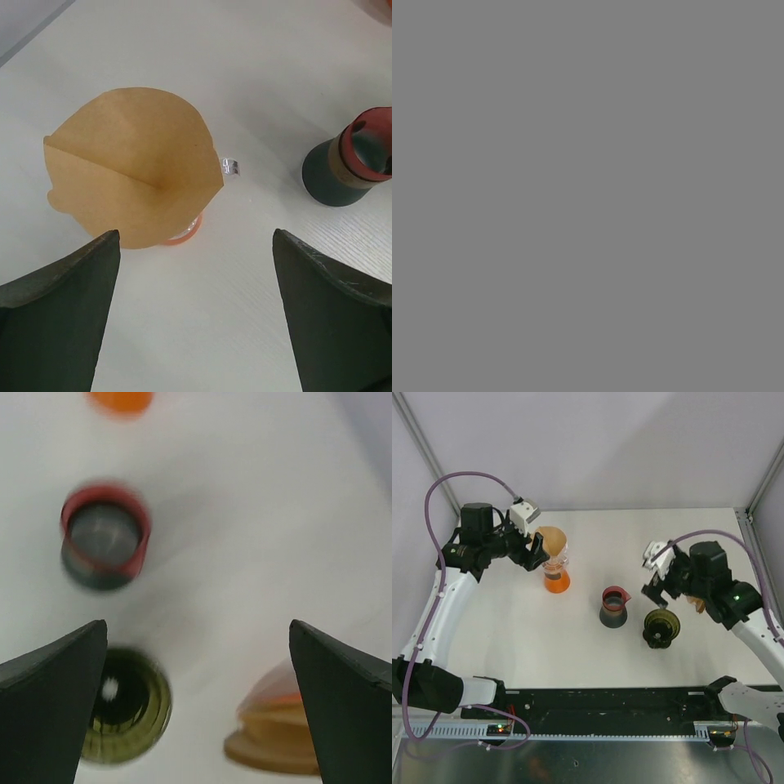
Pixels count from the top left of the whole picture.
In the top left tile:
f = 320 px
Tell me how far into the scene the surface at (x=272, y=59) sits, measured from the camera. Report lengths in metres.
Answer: 0.469 metres
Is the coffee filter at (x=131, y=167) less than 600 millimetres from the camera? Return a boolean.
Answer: true
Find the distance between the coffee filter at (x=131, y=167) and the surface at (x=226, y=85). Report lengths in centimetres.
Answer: 26.1 centimetres
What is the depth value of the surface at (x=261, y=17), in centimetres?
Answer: 48.3 centimetres
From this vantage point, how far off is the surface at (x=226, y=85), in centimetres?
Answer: 46.3 centimetres
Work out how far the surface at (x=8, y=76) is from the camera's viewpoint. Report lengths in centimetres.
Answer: 47.5 centimetres
